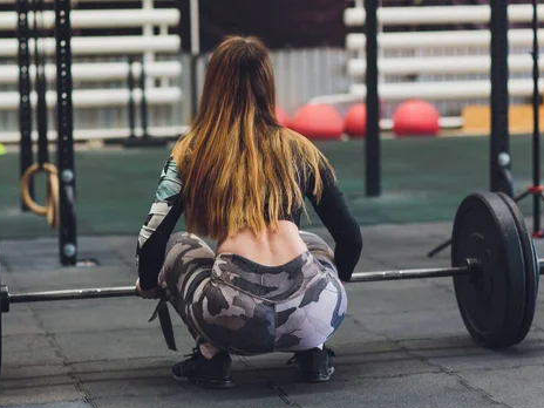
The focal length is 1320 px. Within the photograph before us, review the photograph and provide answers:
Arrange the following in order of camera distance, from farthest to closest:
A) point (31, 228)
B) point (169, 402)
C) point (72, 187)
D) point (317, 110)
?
point (317, 110), point (31, 228), point (72, 187), point (169, 402)

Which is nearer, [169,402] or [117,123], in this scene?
[169,402]

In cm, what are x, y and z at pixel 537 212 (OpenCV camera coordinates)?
(163, 5, 816)

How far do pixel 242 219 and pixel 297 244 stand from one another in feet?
0.67

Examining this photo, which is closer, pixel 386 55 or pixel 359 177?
pixel 359 177

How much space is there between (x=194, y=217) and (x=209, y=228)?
0.07 m

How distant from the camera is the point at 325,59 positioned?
1860 centimetres

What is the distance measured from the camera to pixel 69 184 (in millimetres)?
7440

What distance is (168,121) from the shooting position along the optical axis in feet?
59.3

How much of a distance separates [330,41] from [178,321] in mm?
13142

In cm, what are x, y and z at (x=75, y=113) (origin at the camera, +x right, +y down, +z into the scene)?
(-267, -124, 1799)

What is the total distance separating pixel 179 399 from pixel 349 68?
561 inches

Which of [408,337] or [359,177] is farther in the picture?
[359,177]

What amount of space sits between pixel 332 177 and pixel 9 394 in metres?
1.35

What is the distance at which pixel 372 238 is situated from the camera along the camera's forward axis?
28.1 ft

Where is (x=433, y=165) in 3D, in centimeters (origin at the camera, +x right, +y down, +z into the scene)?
(162, -38, 1334)

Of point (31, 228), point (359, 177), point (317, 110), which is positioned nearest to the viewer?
point (31, 228)

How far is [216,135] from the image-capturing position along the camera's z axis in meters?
4.46

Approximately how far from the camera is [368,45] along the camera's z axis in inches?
401

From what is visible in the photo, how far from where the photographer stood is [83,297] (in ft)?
15.9

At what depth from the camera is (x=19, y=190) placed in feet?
37.7

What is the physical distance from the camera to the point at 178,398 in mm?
4529

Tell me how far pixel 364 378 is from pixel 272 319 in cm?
59
